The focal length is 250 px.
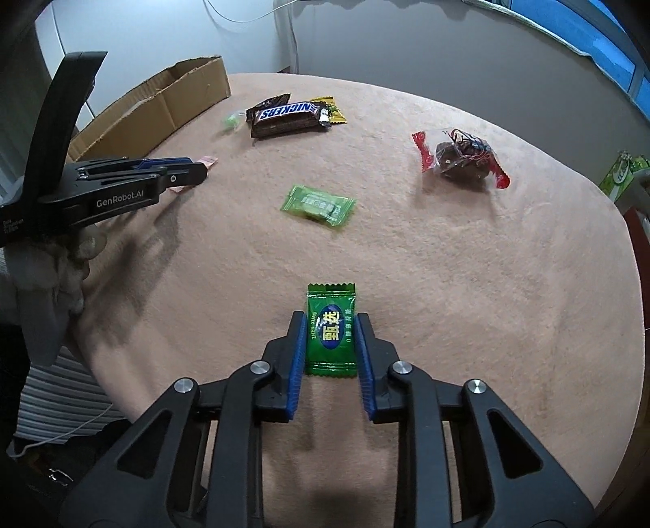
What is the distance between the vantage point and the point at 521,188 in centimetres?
17.2

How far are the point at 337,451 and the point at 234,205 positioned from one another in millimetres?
169

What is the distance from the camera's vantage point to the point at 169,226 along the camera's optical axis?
6.52 inches

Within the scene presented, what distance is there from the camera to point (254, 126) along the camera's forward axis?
0.663 ft

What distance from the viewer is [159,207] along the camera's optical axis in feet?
0.578

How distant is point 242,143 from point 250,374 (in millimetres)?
209

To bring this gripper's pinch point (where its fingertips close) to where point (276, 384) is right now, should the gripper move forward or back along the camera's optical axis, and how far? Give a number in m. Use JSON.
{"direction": "back", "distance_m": 0.056}

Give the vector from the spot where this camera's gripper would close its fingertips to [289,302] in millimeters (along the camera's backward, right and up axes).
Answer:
(-5, -22, 12)

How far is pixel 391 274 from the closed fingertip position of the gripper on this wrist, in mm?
46

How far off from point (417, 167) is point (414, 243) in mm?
75

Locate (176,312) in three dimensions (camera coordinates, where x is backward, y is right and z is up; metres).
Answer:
(-0.132, -0.093, -0.034)

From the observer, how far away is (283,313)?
0.429ft

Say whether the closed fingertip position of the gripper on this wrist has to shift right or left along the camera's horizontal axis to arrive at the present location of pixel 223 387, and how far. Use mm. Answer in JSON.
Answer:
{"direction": "left", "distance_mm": 36}

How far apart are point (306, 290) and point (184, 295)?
0.078 meters

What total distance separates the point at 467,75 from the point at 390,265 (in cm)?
66.0

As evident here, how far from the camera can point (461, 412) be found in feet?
0.198

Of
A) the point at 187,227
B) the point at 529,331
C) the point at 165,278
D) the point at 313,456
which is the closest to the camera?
the point at 313,456

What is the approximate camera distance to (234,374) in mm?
72

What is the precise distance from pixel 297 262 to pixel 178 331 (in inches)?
3.35

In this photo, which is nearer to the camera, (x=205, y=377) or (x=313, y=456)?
(x=313, y=456)

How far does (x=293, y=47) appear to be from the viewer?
0.588 meters

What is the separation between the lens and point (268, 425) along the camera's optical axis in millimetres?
101

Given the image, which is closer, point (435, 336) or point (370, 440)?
point (370, 440)

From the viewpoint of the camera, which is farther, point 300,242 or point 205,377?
point 300,242

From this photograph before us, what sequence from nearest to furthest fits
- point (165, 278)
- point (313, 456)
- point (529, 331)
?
point (313, 456)
point (529, 331)
point (165, 278)

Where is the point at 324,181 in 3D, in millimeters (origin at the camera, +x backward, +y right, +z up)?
(-179, -2, 55)

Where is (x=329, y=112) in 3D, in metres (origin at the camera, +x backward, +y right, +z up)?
(-0.218, 0.002, 0.143)
